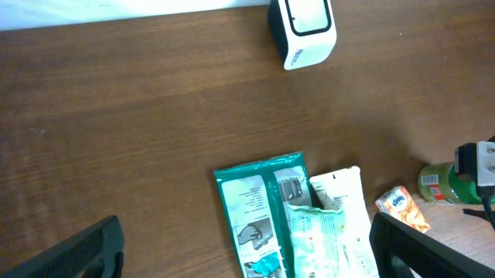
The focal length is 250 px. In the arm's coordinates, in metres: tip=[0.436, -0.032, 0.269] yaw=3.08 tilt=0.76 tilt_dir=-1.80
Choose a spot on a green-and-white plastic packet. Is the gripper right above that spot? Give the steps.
Green-and-white plastic packet: at (337, 186)
Going straight down, the gripper lands at: (215, 217)
Error right in the picture ≈ 0.177 m
Error up in the picture ≈ 0.047 m
Picture right, in the arm's axes = (cos(yaw), sin(yaw)) = (cos(3.08), sin(3.08)) = (-0.998, 0.062)
Picture up, in the arm's axes = (-sin(yaw), cos(yaw)) = (-0.062, -0.998)
Move = error right * picture right + error up * picture up = 0.177 * (-0.998, 0.062) + 0.047 * (-0.062, -0.998) = (-0.180, -0.036) m
Goal = tip + move = (0.436, -0.032) + (-0.180, -0.036) = (0.256, -0.068) m
Length of the move = sqrt((-0.180)^2 + (-0.036)^2) = 0.184 m
Lined up (within 0.02 m)? 0.184 >= 0.02, so no
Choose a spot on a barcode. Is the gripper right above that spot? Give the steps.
Barcode: at (291, 191)
Going straight down, the gripper lands at: (215, 217)
Error right in the picture ≈ 0.109 m
Error up in the picture ≈ 0.038 m
Picture right, in the arm's axes = (cos(yaw), sin(yaw)) = (cos(3.08), sin(3.08)) = (-0.998, 0.062)
Picture up, in the arm's axes = (-sin(yaw), cos(yaw)) = (-0.062, -0.998)
Move = error right * picture right + error up * picture up = 0.109 * (-0.998, 0.062) + 0.038 * (-0.062, -0.998) = (-0.111, -0.031) m
Goal = tip + move = (0.436, -0.032) + (-0.111, -0.031) = (0.325, -0.063) m
Length of the move = sqrt((-0.111)^2 + (-0.031)^2) = 0.115 m
Lined up (within 0.02 m)? 0.115 >= 0.02, so no
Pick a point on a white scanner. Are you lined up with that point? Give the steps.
White scanner: at (302, 23)
Going straight down, the gripper lands at: (215, 217)
Error right in the picture ≈ 0.115 m
Error up in the picture ≈ 0.291 m
Picture right, in the arm's axes = (cos(yaw), sin(yaw)) = (cos(3.08), sin(3.08)) = (-0.998, 0.062)
Picture up, in the arm's axes = (-sin(yaw), cos(yaw)) = (-0.062, -0.998)
Move = error right * picture right + error up * picture up = 0.115 * (-0.998, 0.062) + 0.291 * (-0.062, -0.998) = (-0.133, -0.283) m
Goal = tip + move = (0.436, -0.032) + (-0.133, -0.283) = (0.303, -0.315) m
Length of the move = sqrt((-0.133)^2 + (-0.283)^2) = 0.313 m
Lined up (within 0.02 m)? 0.313 >= 0.02, so no
